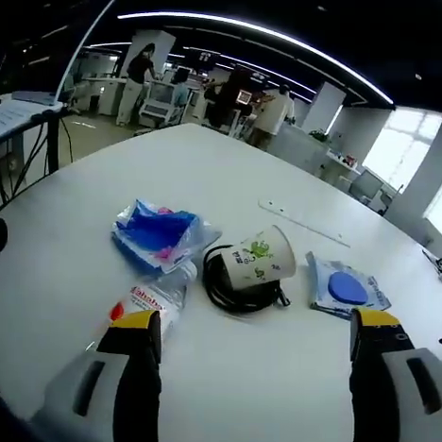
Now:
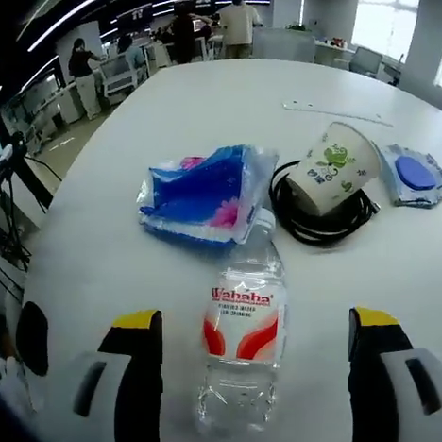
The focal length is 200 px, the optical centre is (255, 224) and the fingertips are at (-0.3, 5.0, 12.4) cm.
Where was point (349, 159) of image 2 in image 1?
[268, 253]
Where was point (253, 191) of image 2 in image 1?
[189, 246]
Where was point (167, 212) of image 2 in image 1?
[133, 234]
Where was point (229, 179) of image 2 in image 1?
[179, 233]
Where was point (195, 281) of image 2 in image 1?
[125, 286]
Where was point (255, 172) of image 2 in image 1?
[195, 235]
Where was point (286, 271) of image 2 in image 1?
[187, 307]
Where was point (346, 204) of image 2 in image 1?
[259, 289]
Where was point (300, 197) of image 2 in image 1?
[225, 271]
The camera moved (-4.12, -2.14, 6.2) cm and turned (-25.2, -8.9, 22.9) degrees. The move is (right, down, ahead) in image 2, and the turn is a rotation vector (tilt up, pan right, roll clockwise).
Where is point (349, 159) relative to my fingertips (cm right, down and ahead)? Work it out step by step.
In image 1: (268, 253)
Lens distortion: too large to triangulate
Depth ~ 15.5 cm
Right of the camera ~ 8.2 cm
Down from the camera ~ -5.7 cm
Offset = (right, down, depth) - fingertips = (8.2, -5.7, 15.5) - (-0.3, 5.0, 12.4) = (8.5, -10.7, 3.1) cm
If I closed now, would that point be between the fingertips? no
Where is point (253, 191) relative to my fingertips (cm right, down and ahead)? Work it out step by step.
In image 1: (189, 246)
Lens distortion: too large to triangulate
Depth ~ 14.3 cm
Right of the camera = (x - centre x) * depth / focal length = (253 - 255) * 14.3 / 200 = -0.1 cm
Down from the camera = (y - centre y) * depth / focal length = (191 - 224) * 14.3 / 200 = -2.4 cm
Offset = (right, down, depth) - fingertips = (-0.1, -2.4, 14.3) - (-0.3, 5.0, 12.4) = (0.2, -7.4, 1.9) cm
If I closed now, would that point be between the fingertips? no
